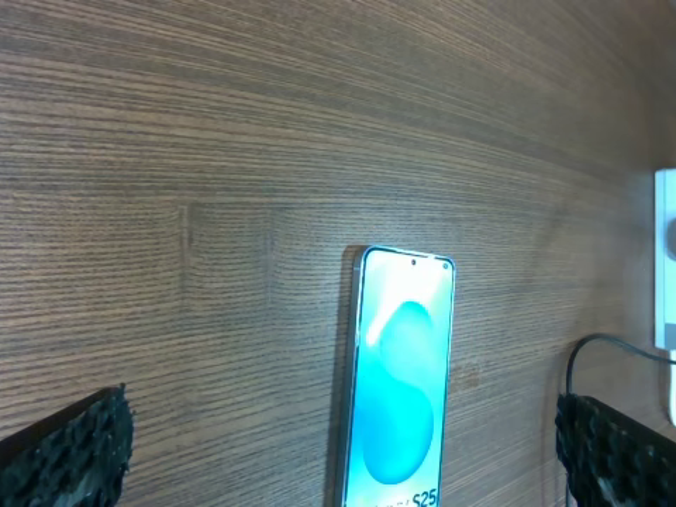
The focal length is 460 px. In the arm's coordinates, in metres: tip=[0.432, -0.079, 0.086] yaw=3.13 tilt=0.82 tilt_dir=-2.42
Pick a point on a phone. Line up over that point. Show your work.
Phone: pixel (403, 286)
Going straight down, the gripper lands at: (184, 352)
Gap right in the image: about 0.110 m
Gap up in the image: about 0.025 m
Image right, in the arm's axes = (cos(yaw), sin(yaw)) = (cos(3.13), sin(3.13)) = (-1.000, 0.012)
Image up, in the arm's axes = (-sin(yaw), cos(yaw)) = (-0.012, -1.000)
Move = gap right * image right + gap up * image up = 0.110 * (-1.000, 0.012) + 0.025 * (-0.012, -1.000) = (-0.110, -0.024) m
New position = tip + move = (0.432, -0.079) + (-0.110, -0.024) = (0.322, -0.103) m
Distance to move = sqrt((-0.110)^2 + (-0.024)^2) = 0.113 m
Lined up to begin with (within 0.02 m)? 0.113 >= 0.02, so no
